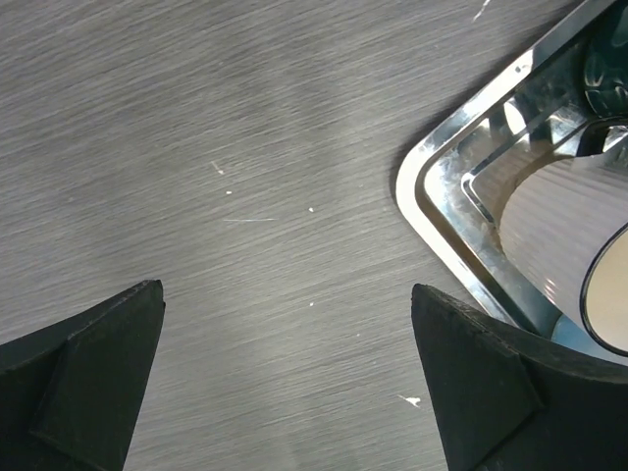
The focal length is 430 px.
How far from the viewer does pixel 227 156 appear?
0.884 ft

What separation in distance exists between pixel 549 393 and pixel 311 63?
226 mm

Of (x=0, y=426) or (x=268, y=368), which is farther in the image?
(x=268, y=368)

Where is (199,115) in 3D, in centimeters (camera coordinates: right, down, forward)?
(-7.1, -7.4, 25.9)

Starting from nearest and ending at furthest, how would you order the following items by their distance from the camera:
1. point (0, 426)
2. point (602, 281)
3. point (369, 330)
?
point (0, 426), point (602, 281), point (369, 330)

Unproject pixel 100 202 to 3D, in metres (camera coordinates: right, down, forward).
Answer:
(-0.143, -0.022, 0.275)

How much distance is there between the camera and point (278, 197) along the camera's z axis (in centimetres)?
28.2

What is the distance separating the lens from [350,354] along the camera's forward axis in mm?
334

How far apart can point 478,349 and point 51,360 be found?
89 mm

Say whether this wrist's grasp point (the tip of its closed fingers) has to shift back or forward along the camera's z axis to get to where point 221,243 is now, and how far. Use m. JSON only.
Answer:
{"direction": "forward", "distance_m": 0.143}

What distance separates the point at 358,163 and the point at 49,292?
9.42 inches

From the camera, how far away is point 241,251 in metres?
0.295

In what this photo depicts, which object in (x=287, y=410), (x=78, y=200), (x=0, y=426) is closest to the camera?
(x=0, y=426)

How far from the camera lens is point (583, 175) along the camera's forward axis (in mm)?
244

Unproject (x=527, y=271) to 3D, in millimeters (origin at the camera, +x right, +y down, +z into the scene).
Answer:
(131, 22, 267)

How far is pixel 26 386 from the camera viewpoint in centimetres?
7.0

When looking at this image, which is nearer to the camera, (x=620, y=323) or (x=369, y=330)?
(x=620, y=323)

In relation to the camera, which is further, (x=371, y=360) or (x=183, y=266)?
(x=371, y=360)

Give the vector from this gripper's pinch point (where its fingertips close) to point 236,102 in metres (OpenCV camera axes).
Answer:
(-0.037, -0.100, 0.109)

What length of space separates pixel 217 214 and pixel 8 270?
6.20 inches

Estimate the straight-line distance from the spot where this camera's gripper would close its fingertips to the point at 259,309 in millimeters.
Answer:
171

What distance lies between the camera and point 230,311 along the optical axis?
12.29 inches

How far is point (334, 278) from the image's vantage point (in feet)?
1.008

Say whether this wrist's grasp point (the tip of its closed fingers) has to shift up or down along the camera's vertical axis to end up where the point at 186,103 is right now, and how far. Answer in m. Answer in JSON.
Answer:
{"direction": "up", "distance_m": 0.099}

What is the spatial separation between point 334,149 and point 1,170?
216mm

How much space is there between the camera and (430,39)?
0.252m

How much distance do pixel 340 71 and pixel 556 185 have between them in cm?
14.3
